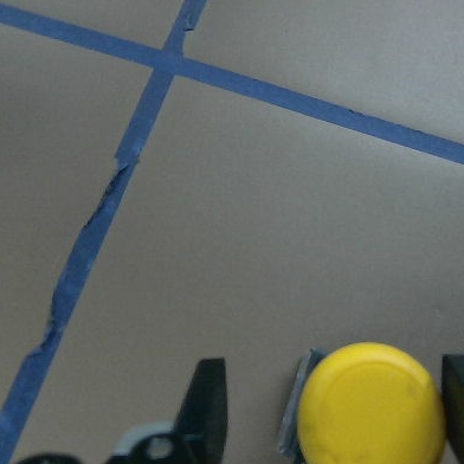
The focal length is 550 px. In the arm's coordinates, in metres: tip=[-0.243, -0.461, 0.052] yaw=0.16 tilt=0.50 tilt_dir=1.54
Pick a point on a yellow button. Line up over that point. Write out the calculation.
Yellow button: at (372, 411)
Going straight down, the gripper lands at: (332, 387)
Gap right in the picture ~ 0.006 m
Gap up in the picture ~ -0.006 m
Picture right, in the arm's axes = (cos(yaw), sin(yaw)) = (cos(0.16), sin(0.16)) = (0.987, 0.159)
Picture up, in the arm's axes = (-sin(yaw), cos(yaw)) = (-0.159, 0.987)
Move = gap right * picture right + gap up * picture up = 0.006 * (0.987, 0.159) + (-0.006) * (-0.159, 0.987) = (0.007, -0.005) m
New position = tip + move = (-0.243, -0.461) + (0.007, -0.005) = (-0.236, -0.466) m
Length of the move = sqrt(0.007**2 + (-0.005)**2) = 0.009 m
Lined up before moving (within 0.02 m)? 0.009 < 0.02, so yes
